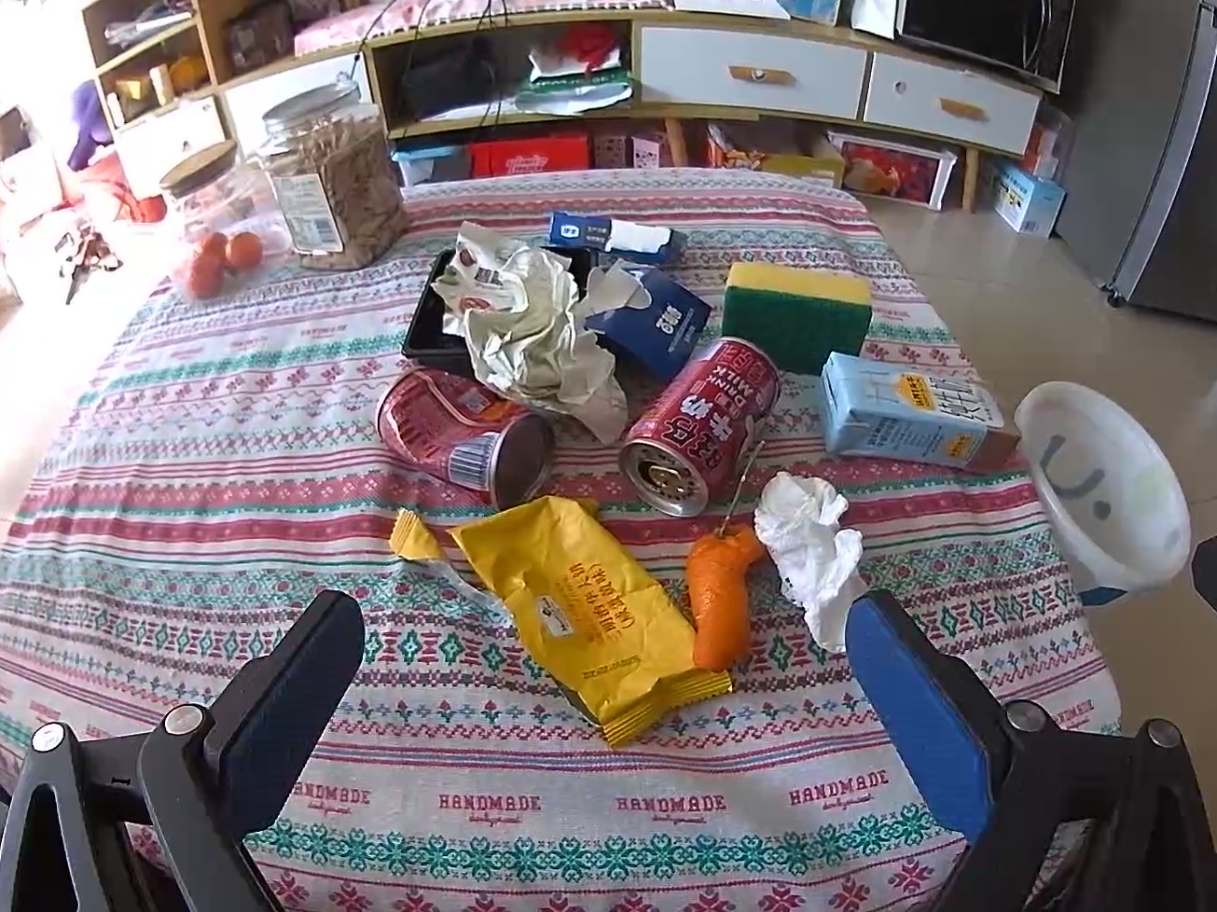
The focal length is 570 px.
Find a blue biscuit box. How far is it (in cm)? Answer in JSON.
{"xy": [651, 245], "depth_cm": 37.5}
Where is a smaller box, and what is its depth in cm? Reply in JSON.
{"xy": [878, 409], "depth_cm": 26.7}
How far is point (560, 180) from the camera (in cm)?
52.5
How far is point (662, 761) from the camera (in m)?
0.188
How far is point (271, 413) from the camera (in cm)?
32.5
